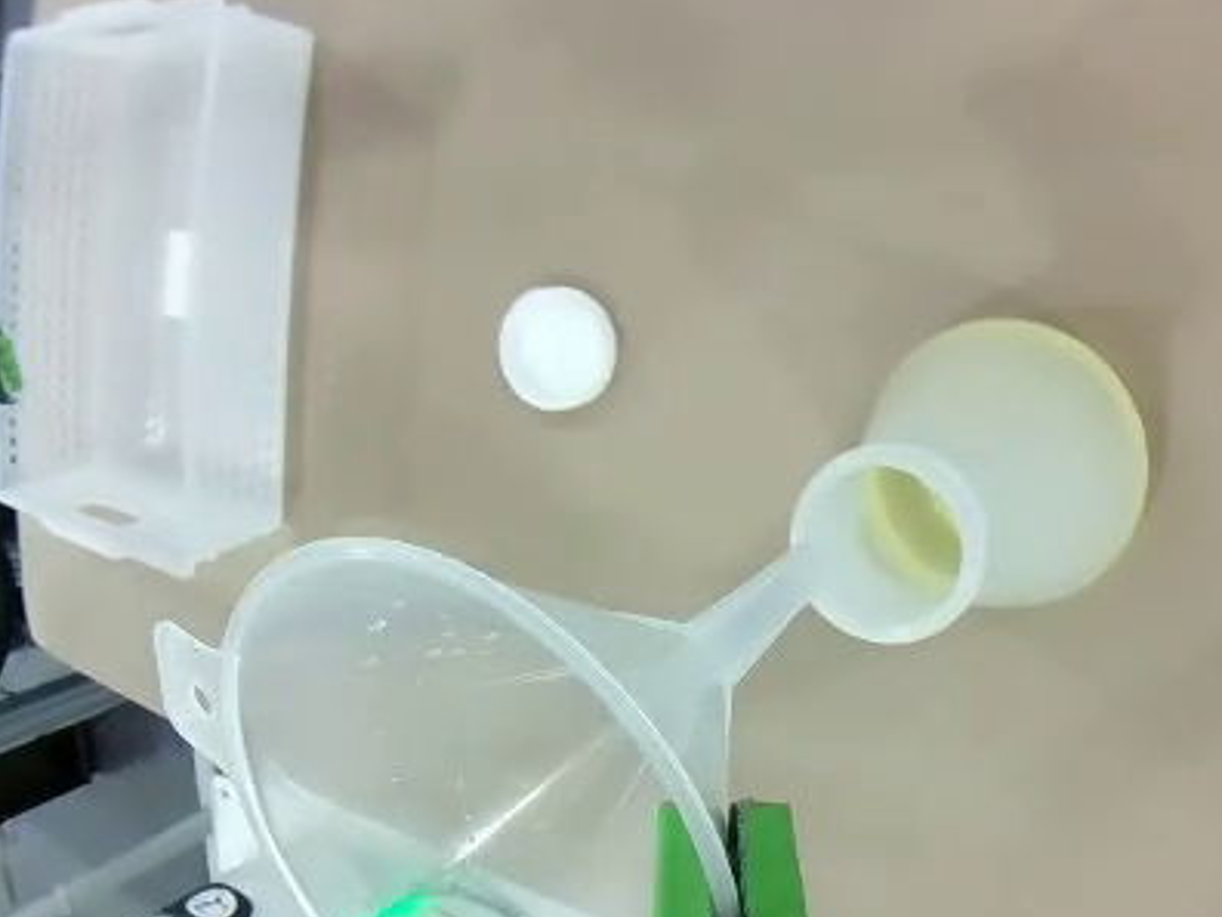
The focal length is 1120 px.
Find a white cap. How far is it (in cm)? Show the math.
Location: (560, 344)
Edges: (558, 288), (558, 409)
Size in the image = 409 - 288 = 121 px
Physical size ≈ 5.2 cm
Depth = focal length × physical size / size in the image = 1120 × 5.2 / 121 = 48.1 cm
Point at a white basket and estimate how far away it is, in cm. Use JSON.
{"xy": [149, 159], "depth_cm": 57.8}
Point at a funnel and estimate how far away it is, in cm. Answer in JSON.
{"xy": [452, 745], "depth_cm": 18.4}
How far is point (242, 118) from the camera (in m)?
0.475
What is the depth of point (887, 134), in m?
0.396
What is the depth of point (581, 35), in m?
0.440
